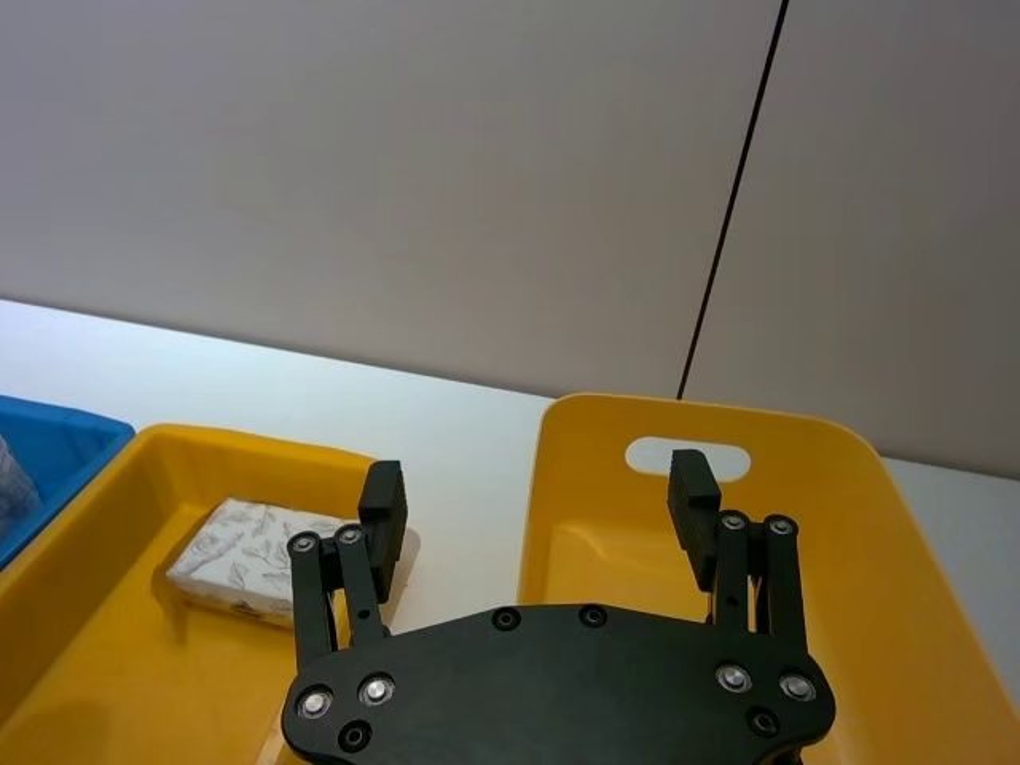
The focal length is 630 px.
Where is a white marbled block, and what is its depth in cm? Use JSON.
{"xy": [235, 564], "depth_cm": 36.2}
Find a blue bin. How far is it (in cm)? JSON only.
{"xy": [61, 445], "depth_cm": 41.1}
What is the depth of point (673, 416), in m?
0.394
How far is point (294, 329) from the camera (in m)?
0.591
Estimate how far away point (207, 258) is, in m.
0.559
